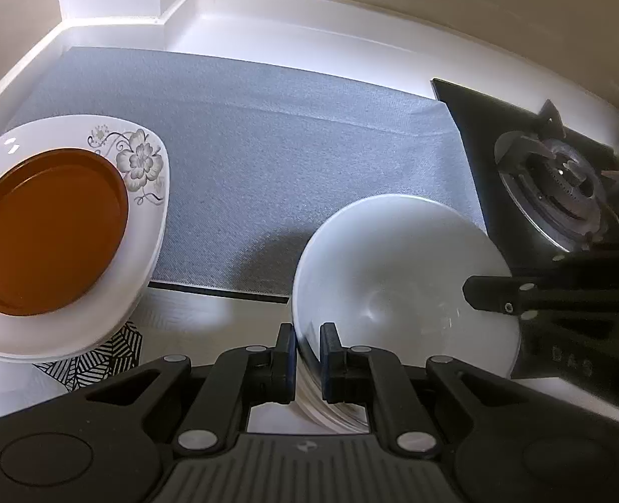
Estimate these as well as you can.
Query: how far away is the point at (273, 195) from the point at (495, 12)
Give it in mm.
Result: 482 mm
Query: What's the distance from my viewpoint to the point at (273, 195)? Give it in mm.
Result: 316 mm
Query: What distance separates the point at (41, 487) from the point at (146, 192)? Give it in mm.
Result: 251 mm
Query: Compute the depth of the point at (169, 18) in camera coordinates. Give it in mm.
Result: 380 mm
